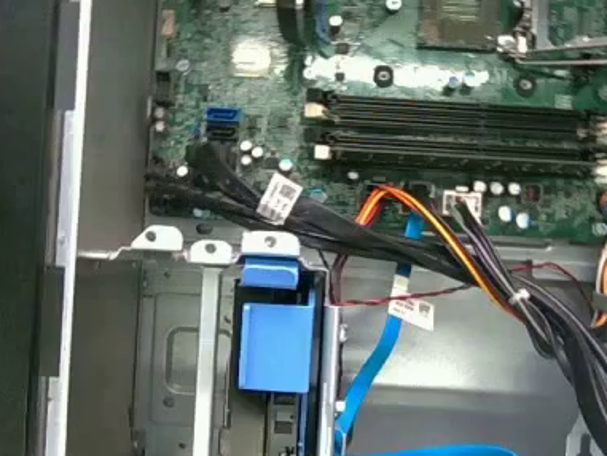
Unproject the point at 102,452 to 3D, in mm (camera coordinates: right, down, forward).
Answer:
(-90, 100, 279)

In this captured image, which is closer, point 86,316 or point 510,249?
point 86,316

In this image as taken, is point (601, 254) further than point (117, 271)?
Yes

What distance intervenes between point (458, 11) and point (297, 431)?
9.50 inches

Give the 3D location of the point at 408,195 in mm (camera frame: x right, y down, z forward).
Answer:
(49, -15, 293)

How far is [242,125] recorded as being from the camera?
0.334 m

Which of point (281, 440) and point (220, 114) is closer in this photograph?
point (281, 440)

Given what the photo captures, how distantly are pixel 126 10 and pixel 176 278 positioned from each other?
0.139 meters

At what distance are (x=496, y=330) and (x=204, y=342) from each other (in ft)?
0.674

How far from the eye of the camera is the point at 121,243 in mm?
283

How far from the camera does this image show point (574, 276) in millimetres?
333

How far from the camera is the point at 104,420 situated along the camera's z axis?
28.3 cm

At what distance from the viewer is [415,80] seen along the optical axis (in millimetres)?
334

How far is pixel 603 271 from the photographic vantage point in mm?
313

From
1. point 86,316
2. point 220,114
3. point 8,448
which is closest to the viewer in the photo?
point 8,448

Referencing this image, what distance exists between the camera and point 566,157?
322mm

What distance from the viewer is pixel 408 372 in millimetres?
344

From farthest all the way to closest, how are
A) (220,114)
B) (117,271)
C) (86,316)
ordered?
1. (220,114)
2. (117,271)
3. (86,316)

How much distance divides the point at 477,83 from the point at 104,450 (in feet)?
0.844

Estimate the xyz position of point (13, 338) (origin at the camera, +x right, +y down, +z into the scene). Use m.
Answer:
(-0.080, 0.031, 0.174)

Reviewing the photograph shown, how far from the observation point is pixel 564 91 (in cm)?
33.2

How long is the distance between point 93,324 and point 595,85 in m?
0.276

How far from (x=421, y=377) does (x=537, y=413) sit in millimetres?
68
